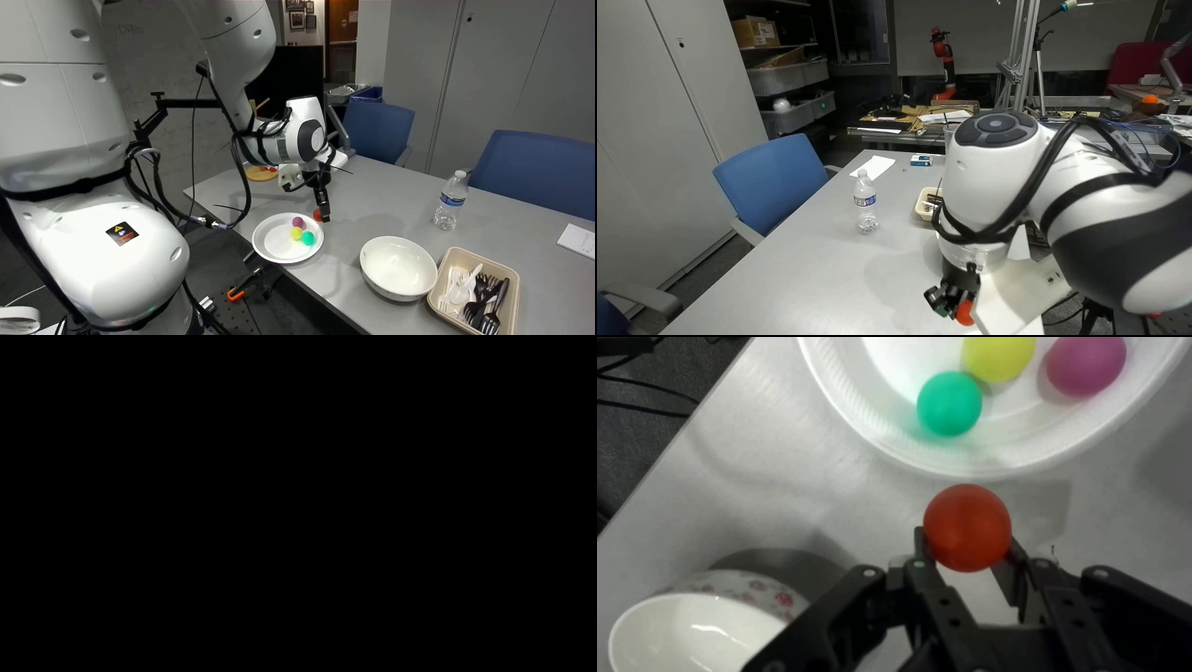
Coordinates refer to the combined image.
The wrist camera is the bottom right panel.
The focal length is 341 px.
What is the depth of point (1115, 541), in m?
0.275
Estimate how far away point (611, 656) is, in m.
0.257
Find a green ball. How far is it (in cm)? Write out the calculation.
Pixel: (948, 404)
Opposite edges: (949, 371), (949, 437)
Size in the image = 437 - 371 = 66 px
Real size: about 3.8 cm
Distance = focal length * real size / size in the image = 341 * 3.8 / 66 = 19.6 cm
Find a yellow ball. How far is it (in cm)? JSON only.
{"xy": [998, 359], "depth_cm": 18.7}
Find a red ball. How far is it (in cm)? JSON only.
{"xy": [968, 527], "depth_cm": 14.4}
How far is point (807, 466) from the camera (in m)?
0.259
